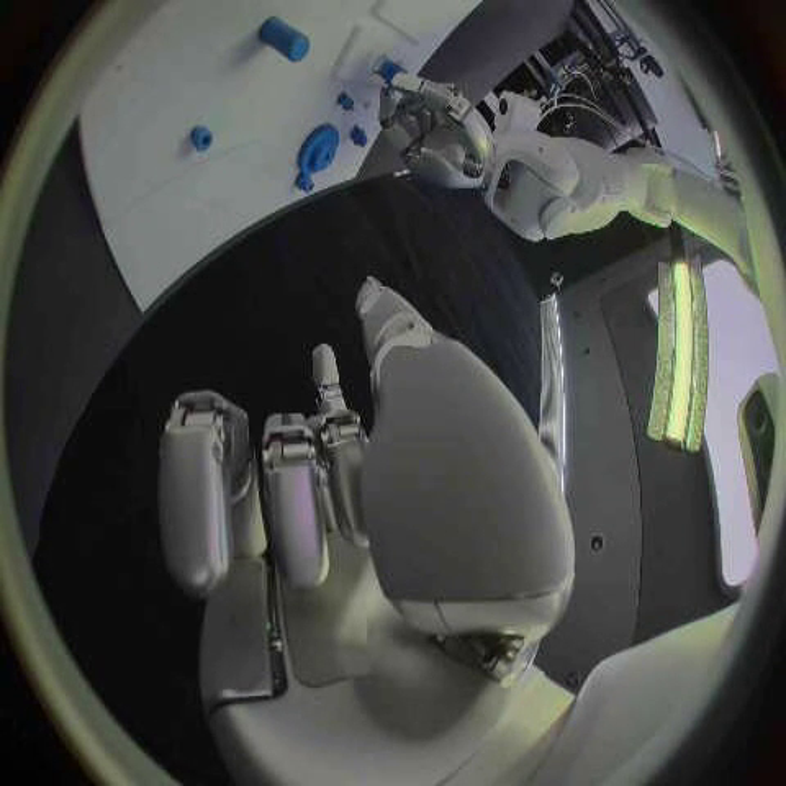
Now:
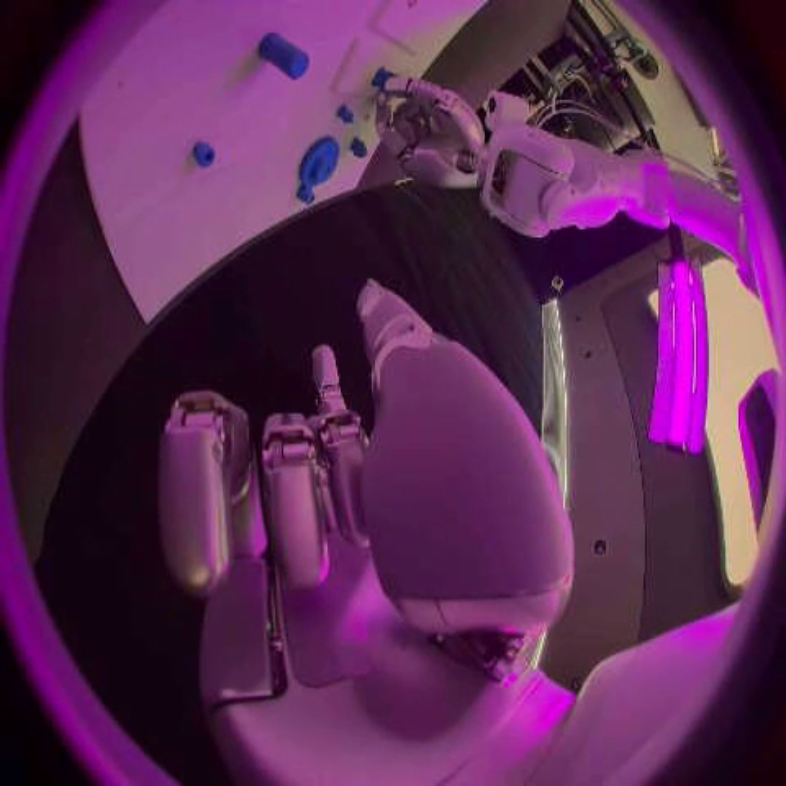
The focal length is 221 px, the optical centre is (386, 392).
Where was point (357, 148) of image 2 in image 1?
[357, 136]
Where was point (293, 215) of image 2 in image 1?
[292, 203]
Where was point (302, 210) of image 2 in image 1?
[301, 198]
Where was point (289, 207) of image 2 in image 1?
[287, 195]
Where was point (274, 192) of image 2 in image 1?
[273, 179]
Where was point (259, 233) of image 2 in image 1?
[257, 221]
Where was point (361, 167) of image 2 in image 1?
[360, 156]
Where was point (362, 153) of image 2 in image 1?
[362, 141]
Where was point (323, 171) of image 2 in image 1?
[322, 158]
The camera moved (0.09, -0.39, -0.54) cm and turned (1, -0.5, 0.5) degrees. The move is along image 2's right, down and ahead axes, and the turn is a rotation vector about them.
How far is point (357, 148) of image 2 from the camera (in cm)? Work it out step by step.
In image 1: (357, 136)
Lens distortion: too large to triangulate
Estimated depth ~ 24.4 cm
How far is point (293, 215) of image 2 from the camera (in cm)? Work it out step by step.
In image 1: (292, 203)
Lens distortion: too large to triangulate
Estimated depth ~ 28.1 cm
